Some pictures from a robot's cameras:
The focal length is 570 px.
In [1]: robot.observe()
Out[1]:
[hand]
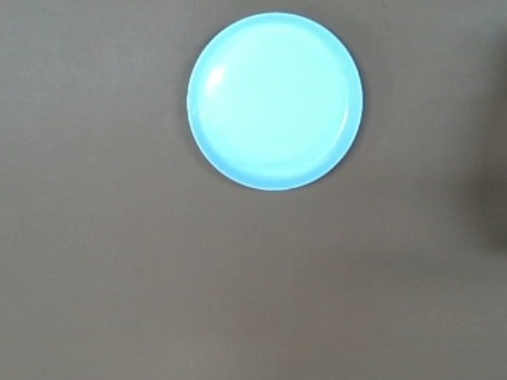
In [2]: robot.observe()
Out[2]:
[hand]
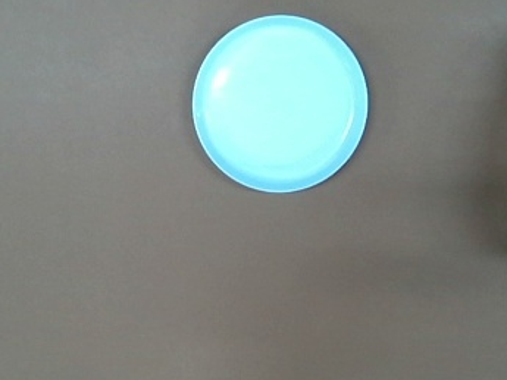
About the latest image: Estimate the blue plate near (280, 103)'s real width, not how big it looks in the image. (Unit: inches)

About 7.3 inches.

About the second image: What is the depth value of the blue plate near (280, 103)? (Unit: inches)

About 24.2 inches.

